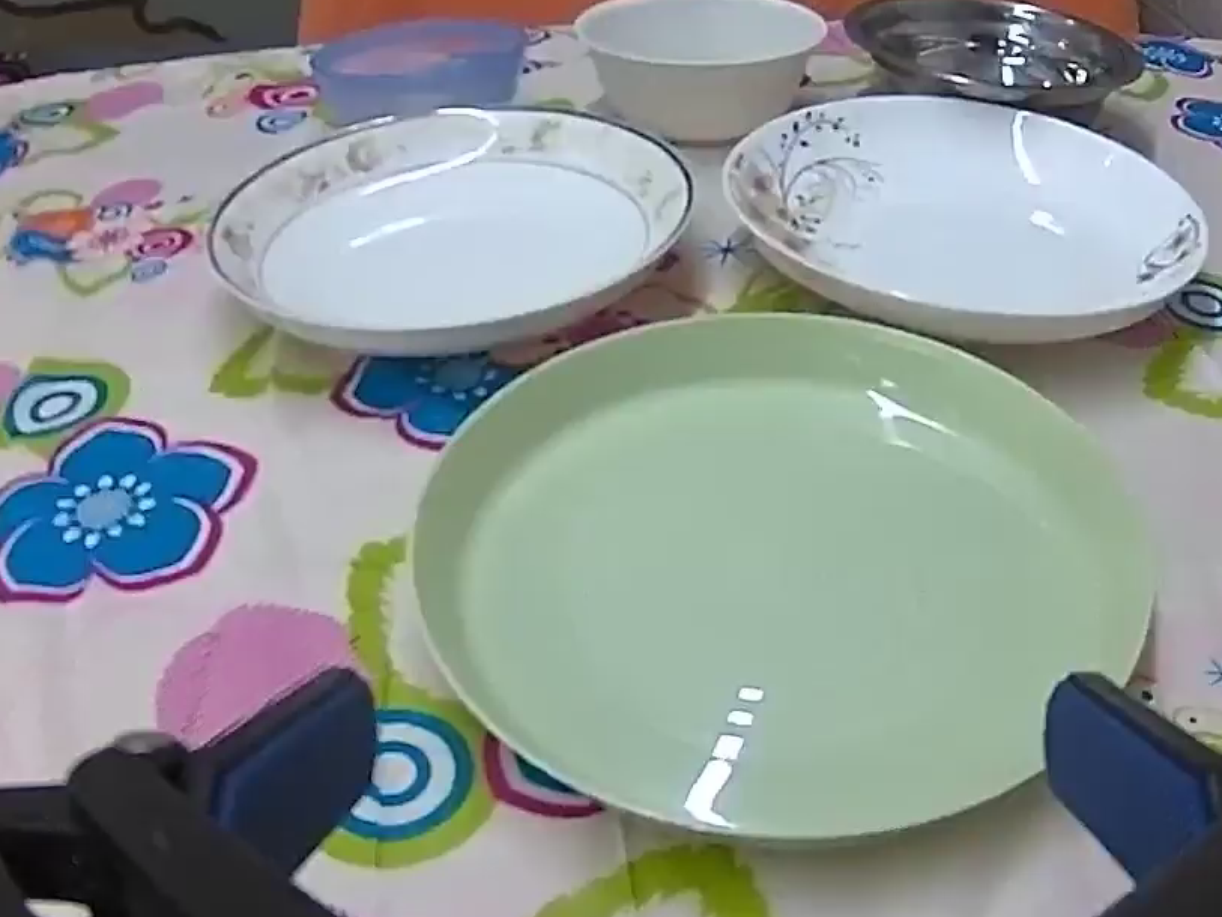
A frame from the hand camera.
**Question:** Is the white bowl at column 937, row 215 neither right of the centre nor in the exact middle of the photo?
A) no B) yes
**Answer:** A

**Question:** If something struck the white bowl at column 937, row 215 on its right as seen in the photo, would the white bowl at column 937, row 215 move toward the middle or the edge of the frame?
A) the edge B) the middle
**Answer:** B

